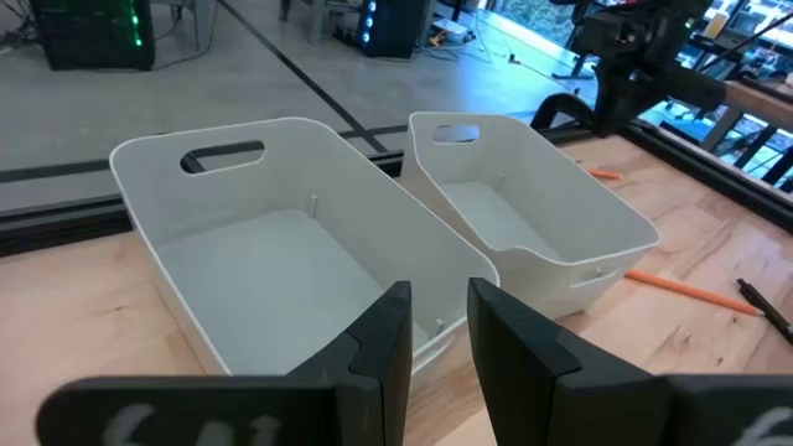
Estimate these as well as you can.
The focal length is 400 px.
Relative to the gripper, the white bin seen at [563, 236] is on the right.
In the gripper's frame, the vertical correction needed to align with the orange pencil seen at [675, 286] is 133 millimeters down.
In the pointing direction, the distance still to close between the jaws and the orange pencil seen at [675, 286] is 252 millimeters.
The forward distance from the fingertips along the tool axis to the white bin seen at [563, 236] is 268 millimeters.
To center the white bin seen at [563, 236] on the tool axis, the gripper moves 147 millimeters right and 86 millimeters down.
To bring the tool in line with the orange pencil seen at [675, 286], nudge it right.
